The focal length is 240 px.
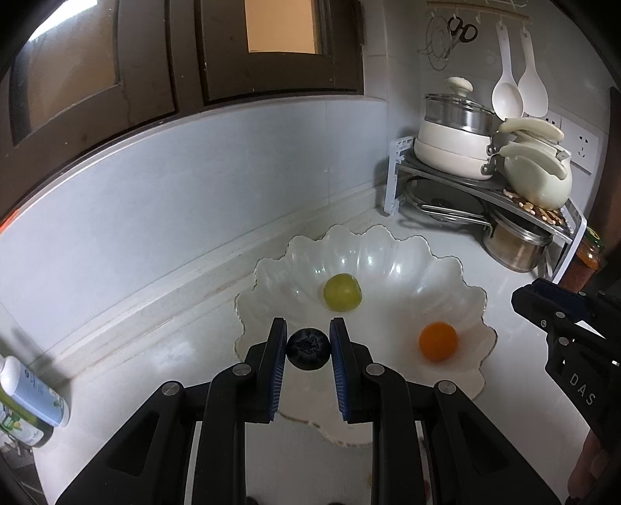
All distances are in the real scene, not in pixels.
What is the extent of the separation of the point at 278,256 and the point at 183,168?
21.3 centimetres

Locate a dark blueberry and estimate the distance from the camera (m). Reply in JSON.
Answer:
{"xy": [309, 349], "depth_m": 0.111}

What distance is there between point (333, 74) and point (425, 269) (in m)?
0.406

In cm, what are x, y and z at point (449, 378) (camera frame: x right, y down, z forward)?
(14.5, 11.8, 19.3)

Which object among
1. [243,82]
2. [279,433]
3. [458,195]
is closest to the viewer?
[279,433]

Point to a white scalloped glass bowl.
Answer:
[458,284]

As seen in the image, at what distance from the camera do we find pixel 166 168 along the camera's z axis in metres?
0.230

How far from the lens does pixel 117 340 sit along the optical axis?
25.8 cm

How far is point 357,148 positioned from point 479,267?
0.324 meters

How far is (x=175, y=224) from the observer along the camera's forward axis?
27.2 cm

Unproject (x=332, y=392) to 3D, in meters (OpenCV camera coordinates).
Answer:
(0.025, 0.132, 0.219)

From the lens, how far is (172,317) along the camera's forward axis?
312mm

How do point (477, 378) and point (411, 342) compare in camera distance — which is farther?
point (411, 342)

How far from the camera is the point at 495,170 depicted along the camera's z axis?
314mm

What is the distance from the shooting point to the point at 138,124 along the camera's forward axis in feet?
0.722

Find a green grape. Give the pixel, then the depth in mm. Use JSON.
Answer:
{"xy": [342, 292], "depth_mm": 278}

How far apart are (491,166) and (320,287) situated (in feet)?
1.223

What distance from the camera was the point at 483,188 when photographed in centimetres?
31.8

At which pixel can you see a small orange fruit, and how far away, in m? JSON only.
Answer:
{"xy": [437, 341], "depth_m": 0.217}

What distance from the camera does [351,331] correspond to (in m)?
0.278
